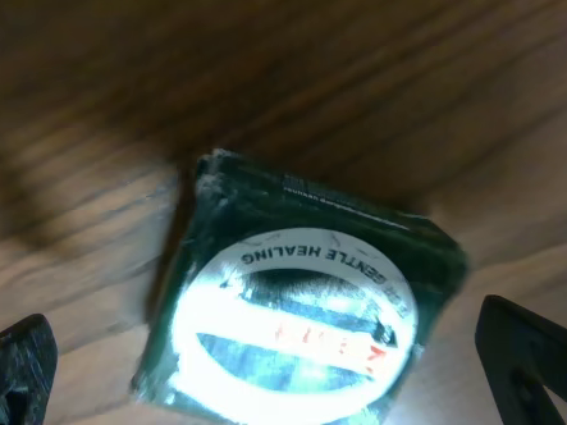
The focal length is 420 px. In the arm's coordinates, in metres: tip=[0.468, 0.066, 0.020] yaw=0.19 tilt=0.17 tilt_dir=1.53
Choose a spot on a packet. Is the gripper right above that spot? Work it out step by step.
Packet: at (316, 277)
Where the gripper would land: (253, 339)
Error right in the image ≈ 0.014 m
Error up in the image ≈ 0.016 m
Image right, in the arm's axes = (cos(yaw), sin(yaw)) = (cos(0.19), sin(0.19)) = (0.982, 0.189)
Image up, in the arm's axes = (-sin(yaw), cos(yaw)) = (-0.189, 0.982)
Move = error right × image right + error up × image up = 0.014 × (0.982, 0.189) + 0.016 × (-0.189, 0.982) = (0.011, 0.018) m
Goal = tip + move = (0.468, 0.066) + (0.011, 0.018) = (0.479, 0.084) m
Length of the move = √(0.011² + 0.018²) = 0.021 m
Lined up (within 0.02 m)? 0.021 ≥ 0.02, so no
